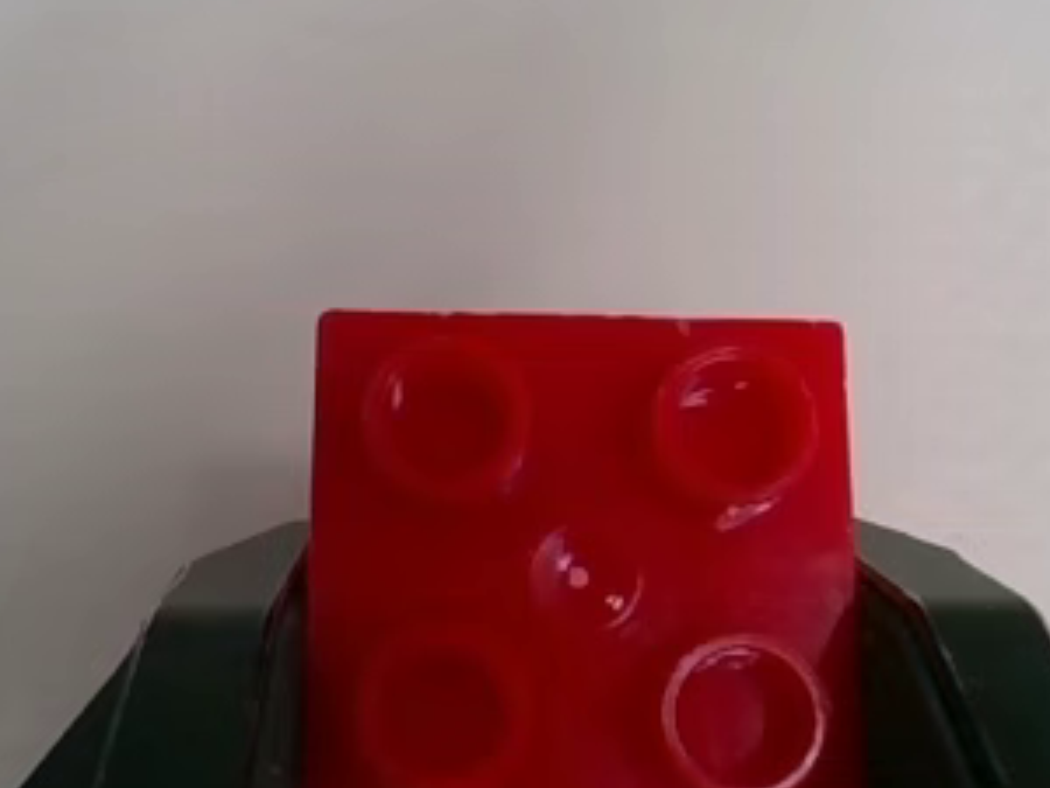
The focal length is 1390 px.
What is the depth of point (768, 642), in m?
0.078
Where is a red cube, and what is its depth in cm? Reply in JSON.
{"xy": [579, 583], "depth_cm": 8.0}
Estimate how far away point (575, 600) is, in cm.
7.9
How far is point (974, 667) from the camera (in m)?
0.072
